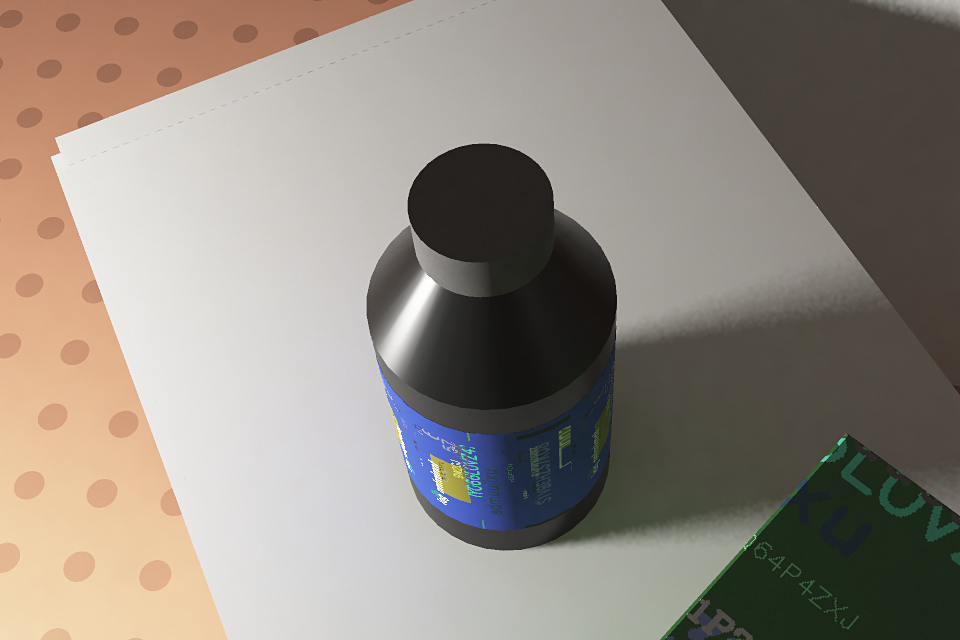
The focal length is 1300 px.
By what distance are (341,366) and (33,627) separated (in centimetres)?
35.1

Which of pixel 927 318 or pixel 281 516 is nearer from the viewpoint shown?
pixel 281 516

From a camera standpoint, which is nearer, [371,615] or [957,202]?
[371,615]

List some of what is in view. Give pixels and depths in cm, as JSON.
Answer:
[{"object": "bottle", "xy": [496, 350], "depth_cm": 27.7}]

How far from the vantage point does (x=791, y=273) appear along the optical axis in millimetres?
395

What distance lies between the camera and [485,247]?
10.23 inches

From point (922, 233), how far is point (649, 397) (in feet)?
0.854

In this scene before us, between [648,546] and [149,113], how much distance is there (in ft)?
0.739

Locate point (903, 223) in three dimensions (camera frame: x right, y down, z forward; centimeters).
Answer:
(18.8, -4.3, 57.9)

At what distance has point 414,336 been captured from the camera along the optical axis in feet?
0.926

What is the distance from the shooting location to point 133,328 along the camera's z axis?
0.401 meters

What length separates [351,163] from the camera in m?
0.428

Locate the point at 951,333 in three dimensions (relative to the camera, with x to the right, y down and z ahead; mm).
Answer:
(233, 7, 644)

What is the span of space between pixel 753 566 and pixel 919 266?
1.232ft

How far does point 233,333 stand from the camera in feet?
1.304

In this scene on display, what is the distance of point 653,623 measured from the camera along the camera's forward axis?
13.50 inches

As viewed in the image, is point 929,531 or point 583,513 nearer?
point 929,531

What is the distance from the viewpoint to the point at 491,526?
13.44 inches
